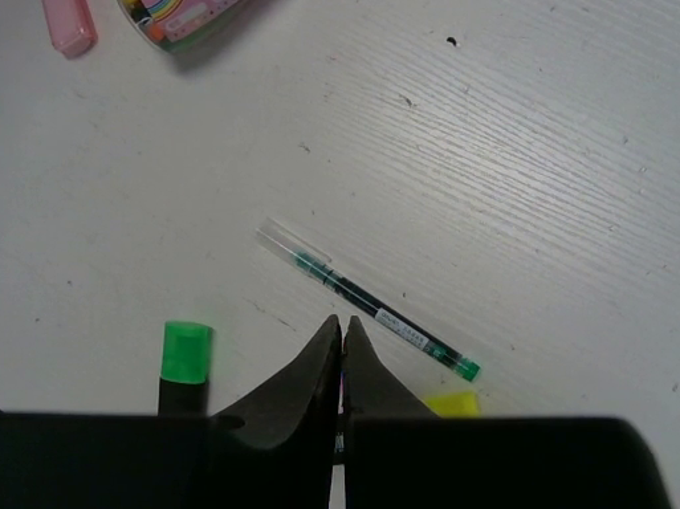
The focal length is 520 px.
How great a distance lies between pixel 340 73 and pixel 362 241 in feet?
0.310

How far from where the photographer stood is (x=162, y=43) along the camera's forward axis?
29.1cm

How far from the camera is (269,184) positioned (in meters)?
0.299

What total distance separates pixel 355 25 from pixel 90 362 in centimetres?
25.8

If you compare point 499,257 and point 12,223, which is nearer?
point 499,257

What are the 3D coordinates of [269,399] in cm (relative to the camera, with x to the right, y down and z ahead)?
(-1.2, 2.4, 8.7)

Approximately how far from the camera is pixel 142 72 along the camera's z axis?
1.080 ft

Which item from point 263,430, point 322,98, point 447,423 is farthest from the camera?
point 322,98

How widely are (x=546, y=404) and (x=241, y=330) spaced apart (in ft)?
0.553

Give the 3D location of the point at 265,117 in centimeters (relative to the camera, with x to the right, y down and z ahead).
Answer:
(-4.2, -7.8, 30.2)

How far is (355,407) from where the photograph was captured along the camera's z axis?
0.083 m

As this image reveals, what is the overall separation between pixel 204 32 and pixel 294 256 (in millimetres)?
137

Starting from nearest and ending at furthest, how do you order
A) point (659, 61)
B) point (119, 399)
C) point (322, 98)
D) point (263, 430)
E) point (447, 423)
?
point (447, 423)
point (263, 430)
point (659, 61)
point (322, 98)
point (119, 399)

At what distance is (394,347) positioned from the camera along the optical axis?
0.892 ft

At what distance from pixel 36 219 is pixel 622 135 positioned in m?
0.353

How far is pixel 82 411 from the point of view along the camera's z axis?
0.330 meters

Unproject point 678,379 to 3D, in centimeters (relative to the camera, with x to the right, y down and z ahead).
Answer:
(15.7, 5.8, 23.1)

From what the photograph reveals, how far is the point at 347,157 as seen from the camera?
0.938 feet

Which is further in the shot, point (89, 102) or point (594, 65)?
point (89, 102)

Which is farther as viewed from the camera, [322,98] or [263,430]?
[322,98]

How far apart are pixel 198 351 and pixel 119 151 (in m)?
0.137

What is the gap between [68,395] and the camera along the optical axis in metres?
0.334

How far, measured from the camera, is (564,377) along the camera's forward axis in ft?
0.807
